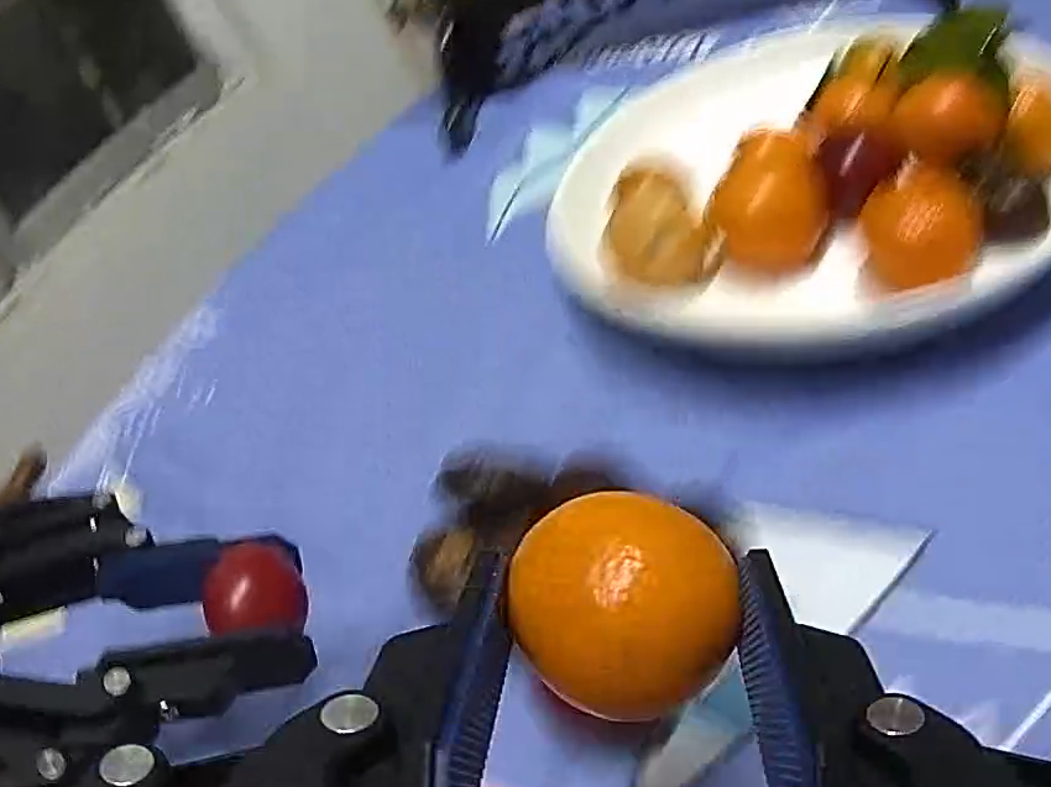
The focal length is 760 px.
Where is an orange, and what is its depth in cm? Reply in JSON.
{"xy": [625, 602], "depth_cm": 10.6}
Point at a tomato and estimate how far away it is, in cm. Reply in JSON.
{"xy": [254, 586], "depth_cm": 16.5}
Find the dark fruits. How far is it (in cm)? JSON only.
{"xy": [486, 515], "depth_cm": 23.4}
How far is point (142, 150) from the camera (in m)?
1.154
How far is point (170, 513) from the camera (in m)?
0.339
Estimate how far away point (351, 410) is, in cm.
34.9
